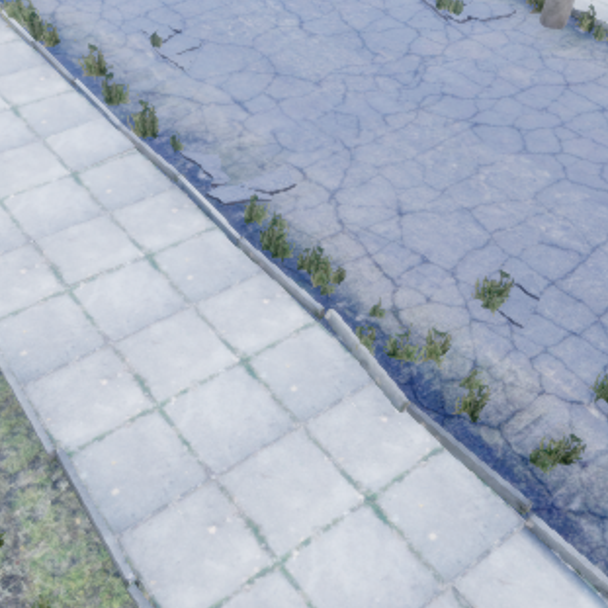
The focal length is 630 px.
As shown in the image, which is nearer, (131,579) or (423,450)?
(131,579)

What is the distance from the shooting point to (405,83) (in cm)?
1090

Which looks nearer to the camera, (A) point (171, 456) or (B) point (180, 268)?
(A) point (171, 456)

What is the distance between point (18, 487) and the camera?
17.5 ft

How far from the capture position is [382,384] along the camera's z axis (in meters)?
6.26

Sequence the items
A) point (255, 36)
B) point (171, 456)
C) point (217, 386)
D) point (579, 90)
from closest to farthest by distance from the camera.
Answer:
point (171, 456) < point (217, 386) < point (579, 90) < point (255, 36)

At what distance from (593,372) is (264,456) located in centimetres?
363

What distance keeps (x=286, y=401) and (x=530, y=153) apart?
5769mm

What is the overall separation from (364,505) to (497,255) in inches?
155

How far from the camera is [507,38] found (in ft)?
40.2

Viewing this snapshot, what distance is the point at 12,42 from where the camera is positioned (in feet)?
37.0

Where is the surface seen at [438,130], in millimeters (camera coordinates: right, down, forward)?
(2013, -2486, 9937)

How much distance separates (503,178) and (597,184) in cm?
131

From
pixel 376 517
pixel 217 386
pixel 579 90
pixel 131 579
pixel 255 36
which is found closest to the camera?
pixel 131 579

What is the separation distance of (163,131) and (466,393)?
19.4ft

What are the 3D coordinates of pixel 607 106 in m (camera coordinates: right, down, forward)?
(4.82, -3.01, 10.67)

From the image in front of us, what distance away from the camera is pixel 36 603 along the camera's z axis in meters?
4.62

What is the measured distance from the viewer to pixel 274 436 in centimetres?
586

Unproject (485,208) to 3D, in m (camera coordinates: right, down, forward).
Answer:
(2.40, -1.18, 8.61)

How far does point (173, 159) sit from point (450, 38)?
19.8 ft

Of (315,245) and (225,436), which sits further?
(315,245)

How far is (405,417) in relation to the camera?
6099 millimetres

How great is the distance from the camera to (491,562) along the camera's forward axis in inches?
198
